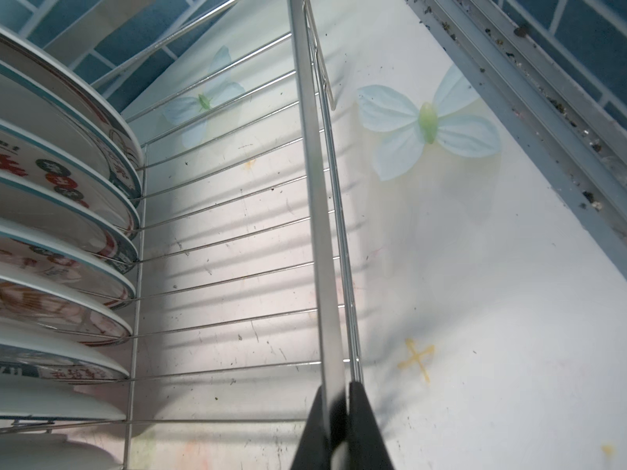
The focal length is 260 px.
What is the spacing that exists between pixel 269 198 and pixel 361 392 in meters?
0.184

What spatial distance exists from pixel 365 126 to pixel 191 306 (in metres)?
0.214

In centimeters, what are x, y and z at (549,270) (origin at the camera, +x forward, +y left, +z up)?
(14.2, -13.8, -1.9)

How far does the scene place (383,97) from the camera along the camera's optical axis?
0.215 metres

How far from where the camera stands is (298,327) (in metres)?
0.202

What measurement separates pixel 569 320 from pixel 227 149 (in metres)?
0.297

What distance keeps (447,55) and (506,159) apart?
0.092 meters

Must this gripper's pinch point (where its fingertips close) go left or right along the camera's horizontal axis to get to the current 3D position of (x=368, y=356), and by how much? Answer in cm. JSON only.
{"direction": "right", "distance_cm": 3.0}

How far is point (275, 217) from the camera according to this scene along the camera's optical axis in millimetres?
234

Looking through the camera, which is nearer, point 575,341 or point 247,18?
point 575,341

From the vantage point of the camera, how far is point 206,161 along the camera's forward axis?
0.943ft

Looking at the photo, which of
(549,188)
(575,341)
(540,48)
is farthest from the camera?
(540,48)

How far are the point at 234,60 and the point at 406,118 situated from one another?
8.18 inches

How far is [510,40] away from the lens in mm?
226

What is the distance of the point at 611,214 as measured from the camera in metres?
0.148

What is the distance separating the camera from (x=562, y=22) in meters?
0.188

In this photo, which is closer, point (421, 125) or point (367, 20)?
point (421, 125)

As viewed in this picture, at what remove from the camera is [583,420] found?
0.122 meters

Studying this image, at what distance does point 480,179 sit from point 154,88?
385mm

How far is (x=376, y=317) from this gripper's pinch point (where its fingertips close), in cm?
9.4

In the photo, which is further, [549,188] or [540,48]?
[540,48]

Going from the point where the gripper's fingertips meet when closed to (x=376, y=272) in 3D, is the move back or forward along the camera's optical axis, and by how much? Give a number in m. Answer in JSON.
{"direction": "forward", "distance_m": 0.093}

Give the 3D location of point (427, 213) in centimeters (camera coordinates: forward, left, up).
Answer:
(17.9, -8.0, 1.4)

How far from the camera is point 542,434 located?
128 mm

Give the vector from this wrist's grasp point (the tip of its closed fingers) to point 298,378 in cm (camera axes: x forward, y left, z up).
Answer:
(10.1, 1.8, -4.5)

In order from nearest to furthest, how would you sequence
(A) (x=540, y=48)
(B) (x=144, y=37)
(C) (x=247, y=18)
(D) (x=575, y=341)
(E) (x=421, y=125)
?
(D) (x=575, y=341)
(E) (x=421, y=125)
(A) (x=540, y=48)
(C) (x=247, y=18)
(B) (x=144, y=37)

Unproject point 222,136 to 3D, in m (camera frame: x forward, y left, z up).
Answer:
(0.285, 0.091, 0.093)
